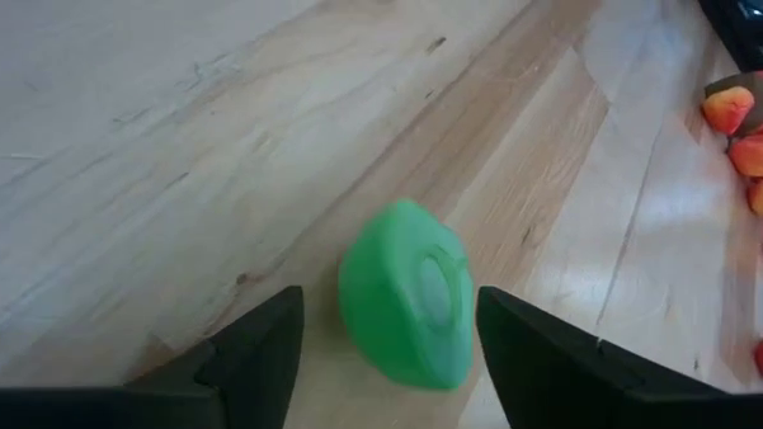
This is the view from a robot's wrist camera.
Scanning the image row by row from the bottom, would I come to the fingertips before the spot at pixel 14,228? yes
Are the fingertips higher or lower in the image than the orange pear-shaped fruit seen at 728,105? lower
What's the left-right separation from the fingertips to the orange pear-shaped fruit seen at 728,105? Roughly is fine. 11 inches to the right
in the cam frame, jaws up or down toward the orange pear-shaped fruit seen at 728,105 up
